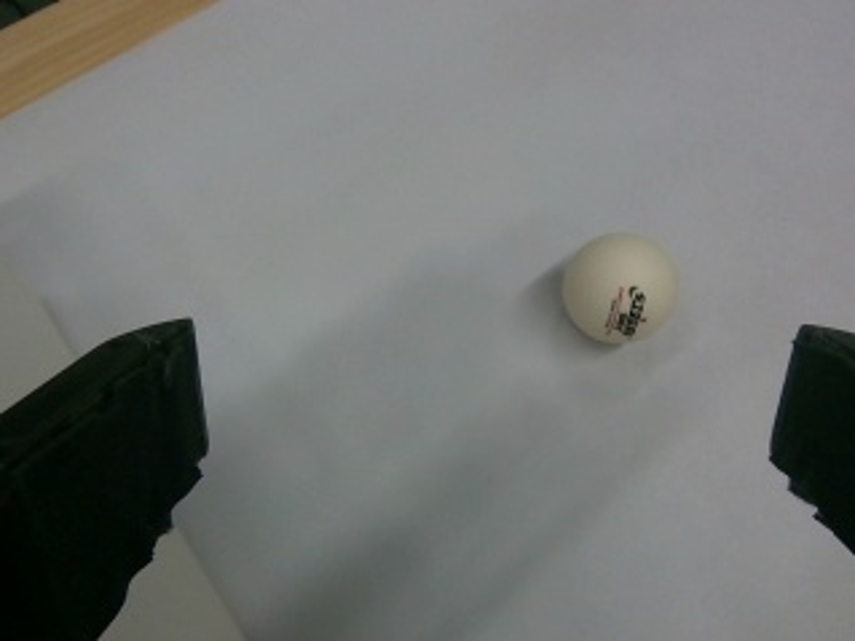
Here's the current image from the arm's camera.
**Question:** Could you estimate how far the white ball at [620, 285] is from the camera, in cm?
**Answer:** 19.3

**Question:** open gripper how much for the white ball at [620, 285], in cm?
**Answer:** 3.8

